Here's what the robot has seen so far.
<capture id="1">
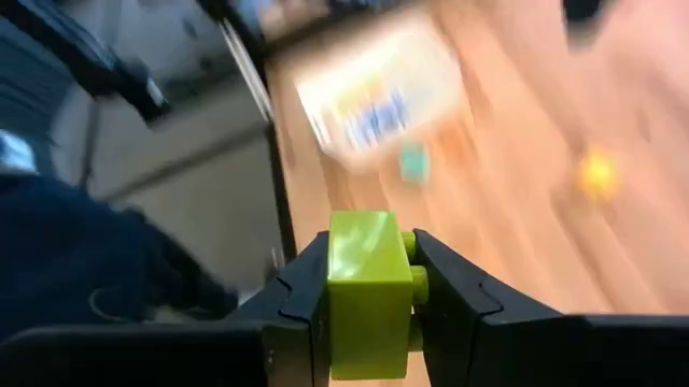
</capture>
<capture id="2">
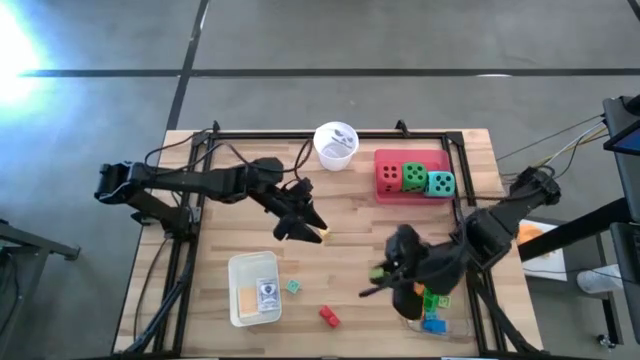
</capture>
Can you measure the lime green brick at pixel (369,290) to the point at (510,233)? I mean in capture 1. 373 millimeters
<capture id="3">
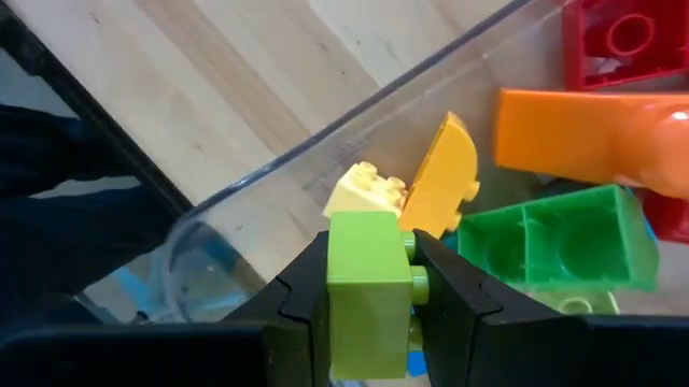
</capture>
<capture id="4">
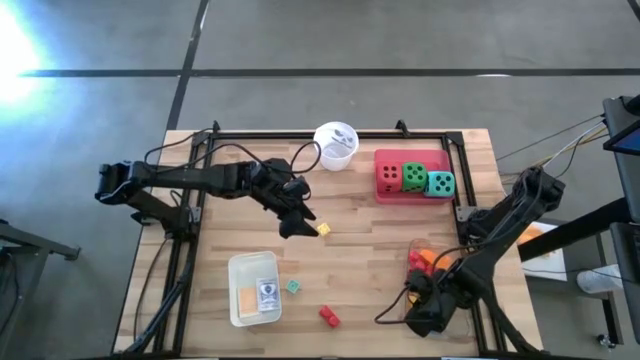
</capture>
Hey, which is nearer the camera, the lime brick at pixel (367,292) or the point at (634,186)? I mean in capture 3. the lime brick at pixel (367,292)
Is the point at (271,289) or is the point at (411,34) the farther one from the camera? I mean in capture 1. the point at (411,34)
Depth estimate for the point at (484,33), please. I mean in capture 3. 154 millimeters
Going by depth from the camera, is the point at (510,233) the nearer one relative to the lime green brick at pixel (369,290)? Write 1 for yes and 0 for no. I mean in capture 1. 0
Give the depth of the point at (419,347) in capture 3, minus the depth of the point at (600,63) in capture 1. -352 millimeters
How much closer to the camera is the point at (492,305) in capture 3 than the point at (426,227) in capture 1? 376 millimeters
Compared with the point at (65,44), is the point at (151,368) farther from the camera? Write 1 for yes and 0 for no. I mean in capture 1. 0
